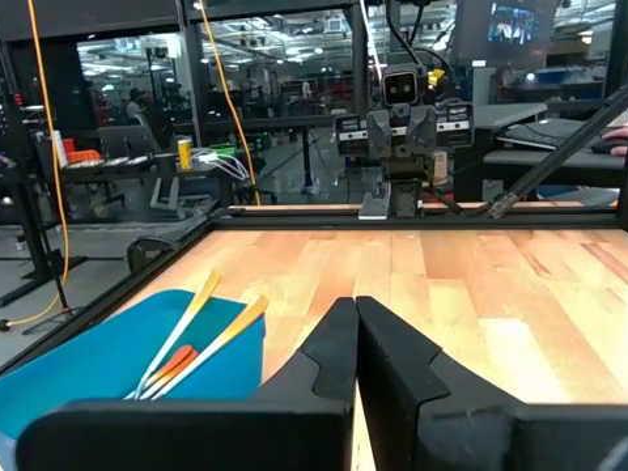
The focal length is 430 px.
(1) what depth is pixel column 276, row 41 at
(Unit: inches)
Solution: ~135.5 in
(2) Estimate the true distance between pixel column 510, row 346 and pixel column 397, row 382. (Unit: inches)
Solution: ~15.2 in
(3) How far away does pixel column 317, row 259 sit from the point where this was shot, in inches?
Solution: ~25.2 in
(4) Say the depth of pixel column 327, row 322. (Unit: inches)
Solution: ~3.5 in
(5) Can you tell how far pixel column 155, row 43 is from the camera, in inches?
Solution: ~137.7 in
